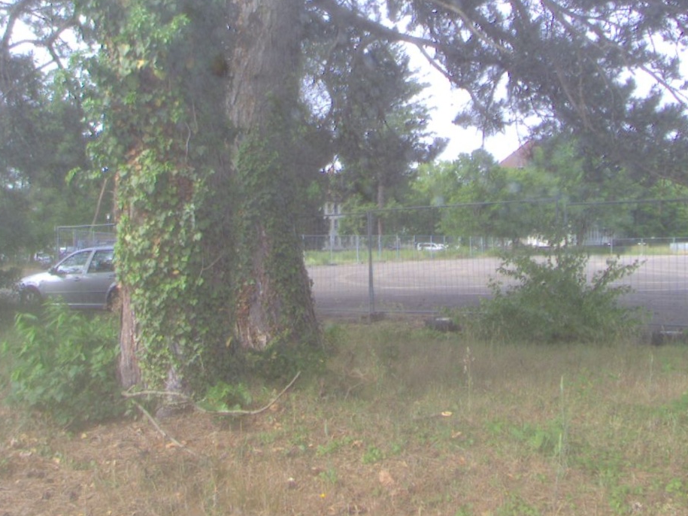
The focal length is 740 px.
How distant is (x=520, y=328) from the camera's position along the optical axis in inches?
392

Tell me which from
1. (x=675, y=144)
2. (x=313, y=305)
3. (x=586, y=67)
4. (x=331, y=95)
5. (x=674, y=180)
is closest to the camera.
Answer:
(x=586, y=67)

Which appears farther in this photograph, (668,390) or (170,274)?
(668,390)

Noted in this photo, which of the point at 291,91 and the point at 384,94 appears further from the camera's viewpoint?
the point at 384,94

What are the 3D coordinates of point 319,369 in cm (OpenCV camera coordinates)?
(-19, 81, 556)

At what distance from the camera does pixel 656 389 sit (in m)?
5.67

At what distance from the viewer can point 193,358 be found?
4744 mm

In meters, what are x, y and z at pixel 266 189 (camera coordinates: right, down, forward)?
(-0.76, -0.63, 7.08)

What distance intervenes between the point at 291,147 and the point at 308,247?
1010 mm

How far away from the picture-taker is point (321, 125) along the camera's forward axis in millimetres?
14087

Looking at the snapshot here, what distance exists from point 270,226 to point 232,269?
6.63 feet

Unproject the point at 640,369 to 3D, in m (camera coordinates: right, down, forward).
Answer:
(2.61, 0.95, 6.71)

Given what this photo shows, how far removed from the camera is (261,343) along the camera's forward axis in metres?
6.94

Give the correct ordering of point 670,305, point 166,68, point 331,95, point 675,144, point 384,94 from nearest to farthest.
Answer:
point 166,68 → point 675,144 → point 331,95 → point 384,94 → point 670,305

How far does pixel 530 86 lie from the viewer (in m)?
12.4

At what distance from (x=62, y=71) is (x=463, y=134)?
9836mm

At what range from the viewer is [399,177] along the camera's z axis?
14515mm

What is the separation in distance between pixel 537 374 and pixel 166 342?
134 inches

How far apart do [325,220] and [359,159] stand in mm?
1712

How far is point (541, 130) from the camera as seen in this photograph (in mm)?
12847

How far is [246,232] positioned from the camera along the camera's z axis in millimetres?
4942

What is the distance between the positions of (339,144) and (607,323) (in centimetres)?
642

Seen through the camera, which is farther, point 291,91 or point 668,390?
point 291,91
